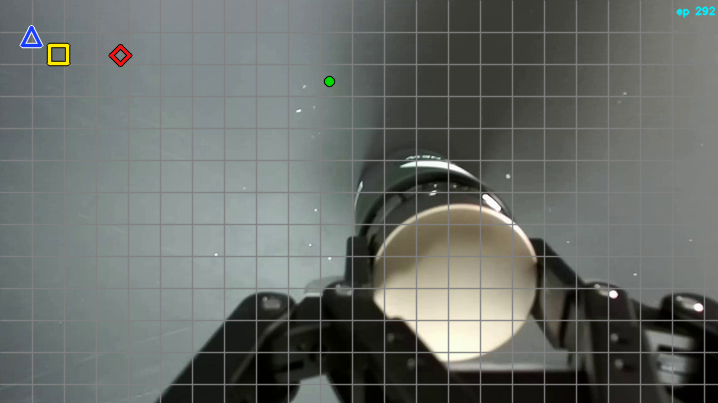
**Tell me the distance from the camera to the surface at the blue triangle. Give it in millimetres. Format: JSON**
{"result_mm": 240}

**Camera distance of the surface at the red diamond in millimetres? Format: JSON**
{"result_mm": 243}

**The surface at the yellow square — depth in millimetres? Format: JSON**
{"result_mm": 242}

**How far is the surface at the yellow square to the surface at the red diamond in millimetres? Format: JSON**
{"result_mm": 31}

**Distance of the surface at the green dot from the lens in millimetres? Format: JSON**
{"result_mm": 247}

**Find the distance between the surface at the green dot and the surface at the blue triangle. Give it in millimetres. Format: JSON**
{"result_mm": 153}

